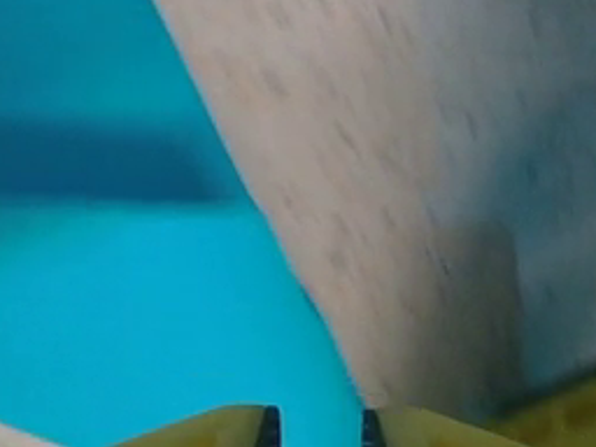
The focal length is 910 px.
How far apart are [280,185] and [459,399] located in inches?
3.00

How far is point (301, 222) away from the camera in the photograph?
0.178 meters

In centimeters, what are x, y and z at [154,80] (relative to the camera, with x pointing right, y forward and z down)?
(-2.4, 15.3, -2.4)

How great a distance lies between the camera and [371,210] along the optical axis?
189 mm

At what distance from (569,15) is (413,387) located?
0.098m

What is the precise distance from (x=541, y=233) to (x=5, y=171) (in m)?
0.137

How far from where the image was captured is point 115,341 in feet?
0.516

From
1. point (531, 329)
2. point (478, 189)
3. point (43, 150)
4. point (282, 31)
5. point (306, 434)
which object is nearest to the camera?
point (43, 150)

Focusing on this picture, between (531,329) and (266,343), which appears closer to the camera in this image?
(266,343)

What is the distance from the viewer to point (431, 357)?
0.208 meters

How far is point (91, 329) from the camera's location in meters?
0.154

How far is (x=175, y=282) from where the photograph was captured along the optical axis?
163 mm

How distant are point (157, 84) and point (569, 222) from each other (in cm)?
12.5

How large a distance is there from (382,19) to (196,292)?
0.066 m

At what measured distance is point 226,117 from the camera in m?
0.163

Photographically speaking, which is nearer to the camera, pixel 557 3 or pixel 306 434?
pixel 306 434

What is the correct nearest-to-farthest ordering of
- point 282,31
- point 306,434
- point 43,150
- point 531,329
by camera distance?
point 43,150 → point 282,31 → point 306,434 → point 531,329

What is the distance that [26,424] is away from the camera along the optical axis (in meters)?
0.150

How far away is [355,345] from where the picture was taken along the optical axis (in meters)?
0.192

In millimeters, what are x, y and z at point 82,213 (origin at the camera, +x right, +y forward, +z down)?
(-35, 149, -2)

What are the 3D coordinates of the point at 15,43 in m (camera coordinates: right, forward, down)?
(-0.043, 0.137, -0.028)

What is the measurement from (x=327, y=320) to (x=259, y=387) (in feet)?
0.064

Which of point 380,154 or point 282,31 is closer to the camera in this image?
point 282,31
